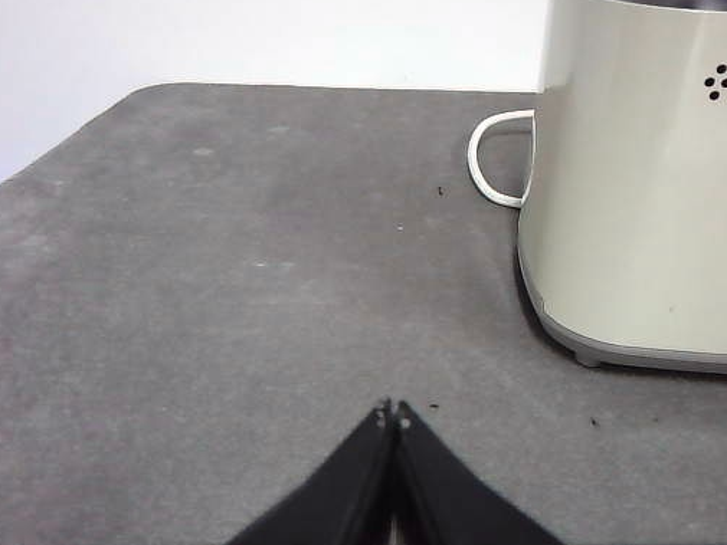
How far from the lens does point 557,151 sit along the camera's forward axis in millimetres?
294

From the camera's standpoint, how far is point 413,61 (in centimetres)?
74.0

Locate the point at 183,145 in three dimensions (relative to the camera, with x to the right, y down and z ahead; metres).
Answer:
(-0.161, -0.114, 0.601)

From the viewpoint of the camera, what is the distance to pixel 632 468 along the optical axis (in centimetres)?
26.9

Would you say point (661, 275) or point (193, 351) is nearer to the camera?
point (661, 275)

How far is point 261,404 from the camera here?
31.0 centimetres

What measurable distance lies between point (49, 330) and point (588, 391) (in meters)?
0.285

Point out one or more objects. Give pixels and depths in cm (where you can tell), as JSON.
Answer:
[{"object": "white cord", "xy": [493, 163]}, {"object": "toaster", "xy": [683, 174], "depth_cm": 25.4}]

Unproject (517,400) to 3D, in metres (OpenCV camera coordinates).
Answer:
(0.073, 0.061, 0.305)

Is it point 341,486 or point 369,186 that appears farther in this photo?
point 369,186

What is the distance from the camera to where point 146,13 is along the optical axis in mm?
725

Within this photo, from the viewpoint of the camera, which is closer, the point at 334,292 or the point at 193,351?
the point at 193,351

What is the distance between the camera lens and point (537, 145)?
0.337m

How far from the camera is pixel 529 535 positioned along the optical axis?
0.080 meters

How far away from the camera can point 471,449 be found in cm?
28.1

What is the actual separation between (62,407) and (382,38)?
1.803 feet

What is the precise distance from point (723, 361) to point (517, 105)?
0.449m

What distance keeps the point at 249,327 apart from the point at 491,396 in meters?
0.138
